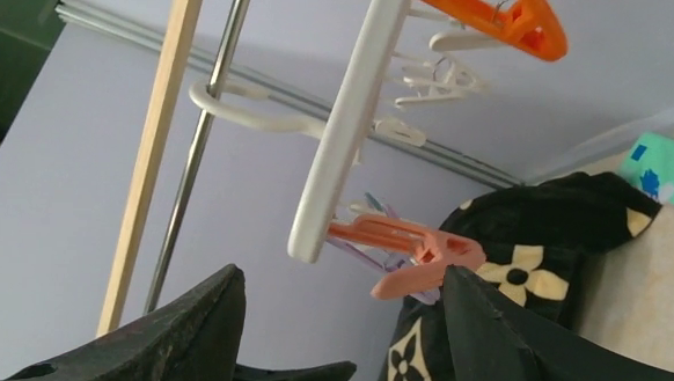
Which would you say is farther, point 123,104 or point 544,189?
point 123,104

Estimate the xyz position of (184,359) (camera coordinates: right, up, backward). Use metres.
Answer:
(-0.028, -0.031, -0.093)

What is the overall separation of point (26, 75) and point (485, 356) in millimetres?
2111

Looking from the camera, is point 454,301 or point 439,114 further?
point 439,114

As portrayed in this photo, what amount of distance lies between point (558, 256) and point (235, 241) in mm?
545

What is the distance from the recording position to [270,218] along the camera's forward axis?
3.076 feet

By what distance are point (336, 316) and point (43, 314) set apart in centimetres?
48.3

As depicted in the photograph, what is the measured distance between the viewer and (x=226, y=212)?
3.021 feet

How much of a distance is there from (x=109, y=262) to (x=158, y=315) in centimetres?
82.8

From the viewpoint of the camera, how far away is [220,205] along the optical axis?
92.1 cm

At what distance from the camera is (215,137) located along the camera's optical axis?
945 millimetres

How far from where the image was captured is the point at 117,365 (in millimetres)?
75

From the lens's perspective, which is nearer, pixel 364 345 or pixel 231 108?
pixel 231 108

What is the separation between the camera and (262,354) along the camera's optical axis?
0.881 meters

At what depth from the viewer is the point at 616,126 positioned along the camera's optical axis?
0.773m

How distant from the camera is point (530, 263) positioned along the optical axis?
26.64 inches

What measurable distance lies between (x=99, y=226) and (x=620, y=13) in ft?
2.724

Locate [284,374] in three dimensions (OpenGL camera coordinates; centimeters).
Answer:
(-5.0, -17.5, -47.2)

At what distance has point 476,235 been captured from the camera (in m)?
0.752

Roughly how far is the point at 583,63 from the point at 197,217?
66.9 cm

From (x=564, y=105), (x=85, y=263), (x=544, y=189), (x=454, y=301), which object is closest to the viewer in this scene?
(x=454, y=301)

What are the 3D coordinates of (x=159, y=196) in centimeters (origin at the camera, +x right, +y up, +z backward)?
(-31.4, -1.1, -89.9)

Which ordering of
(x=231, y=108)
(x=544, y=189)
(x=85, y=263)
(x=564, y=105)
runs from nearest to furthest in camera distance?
(x=231, y=108) < (x=544, y=189) < (x=564, y=105) < (x=85, y=263)
